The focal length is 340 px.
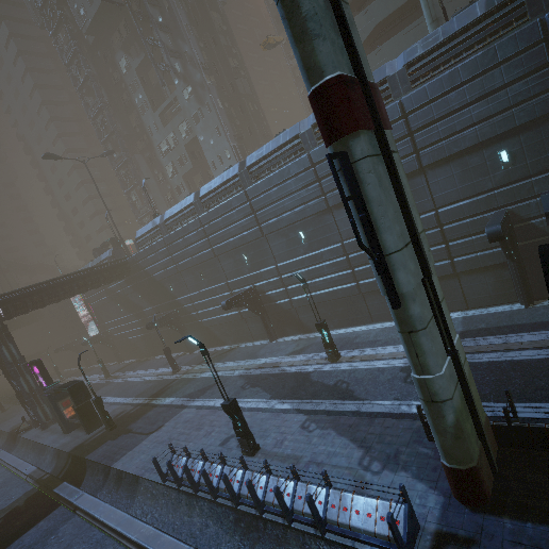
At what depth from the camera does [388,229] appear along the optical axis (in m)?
7.00

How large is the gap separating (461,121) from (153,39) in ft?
132

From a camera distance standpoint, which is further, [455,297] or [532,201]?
[455,297]

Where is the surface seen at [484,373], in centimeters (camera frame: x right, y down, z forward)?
(813, 386, 1258)

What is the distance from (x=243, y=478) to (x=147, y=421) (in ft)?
43.0

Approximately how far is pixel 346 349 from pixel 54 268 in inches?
3030

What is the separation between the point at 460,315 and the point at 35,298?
3471 centimetres

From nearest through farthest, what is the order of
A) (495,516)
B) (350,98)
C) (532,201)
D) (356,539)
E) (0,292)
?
(350,98), (495,516), (356,539), (532,201), (0,292)

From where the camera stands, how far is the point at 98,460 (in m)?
19.5

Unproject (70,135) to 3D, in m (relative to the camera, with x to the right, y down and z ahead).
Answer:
(-38.96, -26.47, 68.98)

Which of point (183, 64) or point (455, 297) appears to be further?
point (183, 64)

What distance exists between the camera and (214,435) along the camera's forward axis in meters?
16.6

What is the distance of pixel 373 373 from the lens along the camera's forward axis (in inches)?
633

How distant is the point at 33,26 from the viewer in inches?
2673

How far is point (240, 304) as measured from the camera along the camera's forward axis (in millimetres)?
26680

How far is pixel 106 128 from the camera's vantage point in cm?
5449

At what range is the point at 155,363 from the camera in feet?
127

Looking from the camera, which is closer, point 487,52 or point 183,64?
point 487,52

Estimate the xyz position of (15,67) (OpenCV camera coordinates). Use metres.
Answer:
(-47.65, -38.01, 67.42)

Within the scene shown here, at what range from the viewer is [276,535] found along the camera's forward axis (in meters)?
9.83

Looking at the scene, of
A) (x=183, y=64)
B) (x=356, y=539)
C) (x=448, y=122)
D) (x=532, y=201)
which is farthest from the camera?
(x=183, y=64)

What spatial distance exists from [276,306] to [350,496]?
749 inches

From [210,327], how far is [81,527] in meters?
19.6
